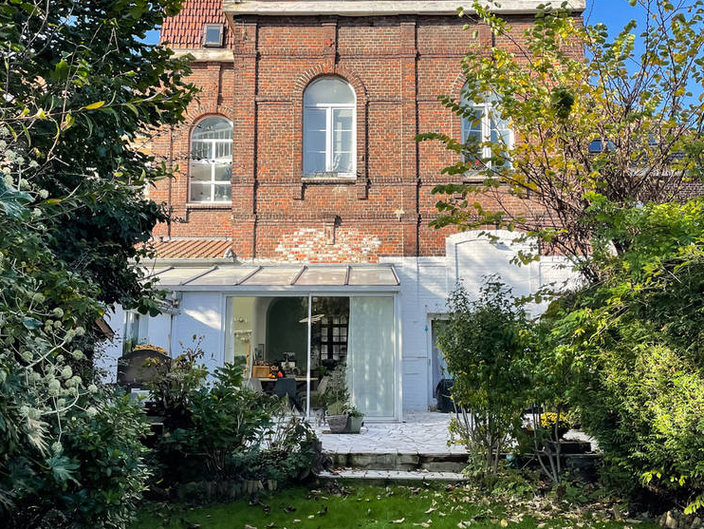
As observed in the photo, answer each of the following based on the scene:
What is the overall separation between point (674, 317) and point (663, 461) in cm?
136

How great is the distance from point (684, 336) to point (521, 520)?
2463mm

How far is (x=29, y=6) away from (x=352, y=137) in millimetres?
11786

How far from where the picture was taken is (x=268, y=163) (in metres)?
15.7

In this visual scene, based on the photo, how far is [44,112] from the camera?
3586 mm

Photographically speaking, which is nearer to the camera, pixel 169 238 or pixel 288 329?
pixel 169 238

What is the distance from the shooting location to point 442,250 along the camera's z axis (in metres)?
15.5

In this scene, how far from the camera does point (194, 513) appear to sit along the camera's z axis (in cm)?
725

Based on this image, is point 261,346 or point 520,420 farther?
point 261,346

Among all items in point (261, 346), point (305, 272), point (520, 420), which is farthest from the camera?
point (261, 346)

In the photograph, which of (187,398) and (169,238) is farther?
(169,238)

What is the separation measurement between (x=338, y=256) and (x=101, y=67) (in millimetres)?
10152

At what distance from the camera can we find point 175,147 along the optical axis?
57.4 feet

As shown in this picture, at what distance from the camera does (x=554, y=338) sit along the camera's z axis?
7.30 metres

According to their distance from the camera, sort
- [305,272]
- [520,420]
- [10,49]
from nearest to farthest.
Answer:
1. [10,49]
2. [520,420]
3. [305,272]

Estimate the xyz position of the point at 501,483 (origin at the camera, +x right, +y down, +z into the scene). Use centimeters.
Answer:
(173, 252, 793)

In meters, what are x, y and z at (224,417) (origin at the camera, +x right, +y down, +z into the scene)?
(-1.38, 1.65, 7.51)

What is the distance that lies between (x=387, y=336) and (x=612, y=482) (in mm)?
7130

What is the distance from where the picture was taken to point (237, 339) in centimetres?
1713

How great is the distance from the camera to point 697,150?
7859 millimetres

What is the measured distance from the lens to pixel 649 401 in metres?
6.34

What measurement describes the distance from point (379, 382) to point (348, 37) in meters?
8.03

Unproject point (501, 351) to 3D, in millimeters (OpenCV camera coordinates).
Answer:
(1718, 996, 7811)
